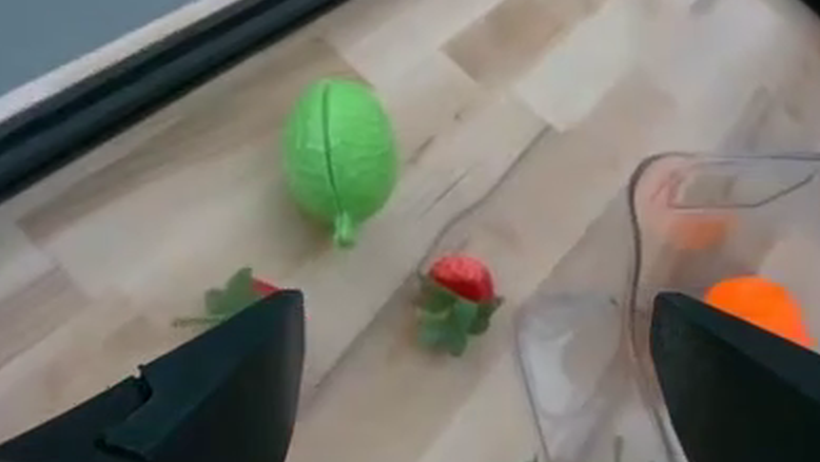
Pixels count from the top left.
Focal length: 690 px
Check whether the width of the green fruit at [340, 155] is under 70 millimeters.
Answer: Yes.
distance camera the orange fruit at [747, 298]
No need to be exact.
Answer: About 326 millimeters.
What's the camera depth reading for the green fruit at [340, 155]? No need to be exact.
Answer: About 276 millimeters.
